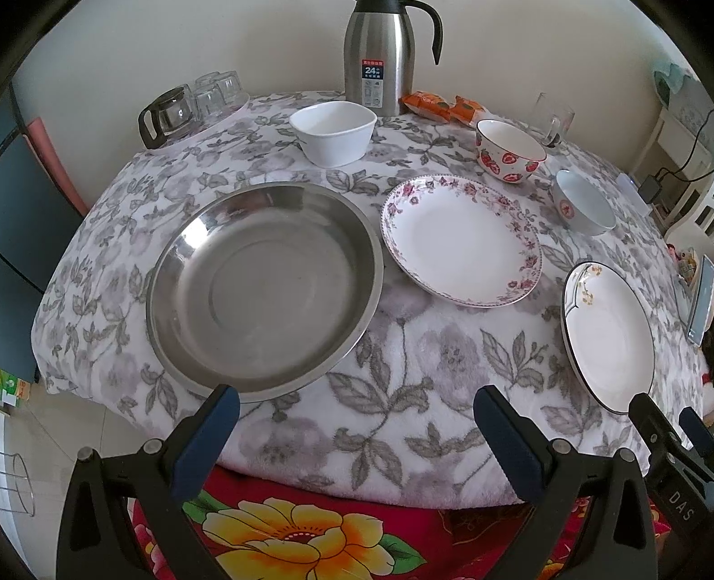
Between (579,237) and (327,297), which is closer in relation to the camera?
(327,297)

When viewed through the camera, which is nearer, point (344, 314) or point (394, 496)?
point (394, 496)

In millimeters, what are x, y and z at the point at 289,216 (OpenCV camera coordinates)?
(-76, -84, 303)

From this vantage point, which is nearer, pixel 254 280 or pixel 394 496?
pixel 394 496

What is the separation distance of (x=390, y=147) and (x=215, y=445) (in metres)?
0.42

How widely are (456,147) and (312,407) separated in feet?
1.40

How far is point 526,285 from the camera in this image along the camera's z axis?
0.23 meters

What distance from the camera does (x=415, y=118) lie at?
1.439 feet

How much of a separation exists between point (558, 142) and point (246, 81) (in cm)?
72.7

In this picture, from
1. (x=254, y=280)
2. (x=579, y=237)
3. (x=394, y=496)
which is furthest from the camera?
(x=579, y=237)

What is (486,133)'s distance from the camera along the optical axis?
34.4 centimetres

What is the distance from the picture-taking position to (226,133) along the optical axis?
1.428ft

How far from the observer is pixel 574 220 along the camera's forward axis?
0.27 metres

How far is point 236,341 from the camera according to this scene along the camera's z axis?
0.23m

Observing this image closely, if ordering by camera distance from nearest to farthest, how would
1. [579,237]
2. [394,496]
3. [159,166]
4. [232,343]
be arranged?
[394,496]
[232,343]
[579,237]
[159,166]

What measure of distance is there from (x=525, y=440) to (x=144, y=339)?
1.076 ft

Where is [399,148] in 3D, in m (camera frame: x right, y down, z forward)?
(0.064, -0.216, 0.379)

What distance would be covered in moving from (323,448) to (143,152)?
2.359 feet

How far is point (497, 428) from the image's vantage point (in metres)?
0.08

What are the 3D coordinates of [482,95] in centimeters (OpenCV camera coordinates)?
(29.2, -46.1, 48.4)

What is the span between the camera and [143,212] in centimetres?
33.3

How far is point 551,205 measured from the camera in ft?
1.08

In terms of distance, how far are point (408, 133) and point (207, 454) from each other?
0.47 m
